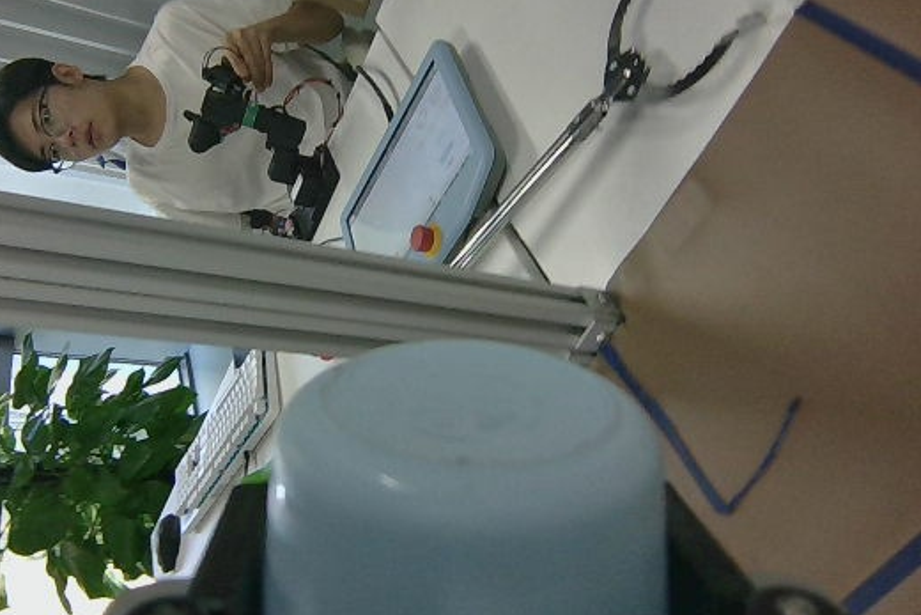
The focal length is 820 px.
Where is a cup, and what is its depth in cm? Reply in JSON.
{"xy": [464, 506], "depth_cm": 10.0}
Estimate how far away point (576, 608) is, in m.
0.102
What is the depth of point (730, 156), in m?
0.516
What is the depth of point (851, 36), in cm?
46.7
